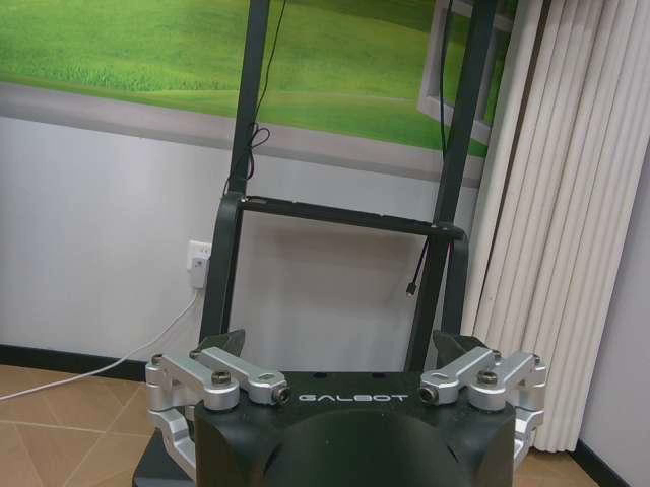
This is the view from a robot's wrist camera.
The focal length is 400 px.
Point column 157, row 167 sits 105.0 centimetres from the camera.
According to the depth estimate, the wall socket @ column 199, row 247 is 108.1 centimetres from the camera.
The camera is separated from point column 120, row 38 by 99.3 centimetres.
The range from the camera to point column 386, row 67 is 103.1 centimetres.
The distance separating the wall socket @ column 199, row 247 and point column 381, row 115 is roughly 60.4 centimetres.
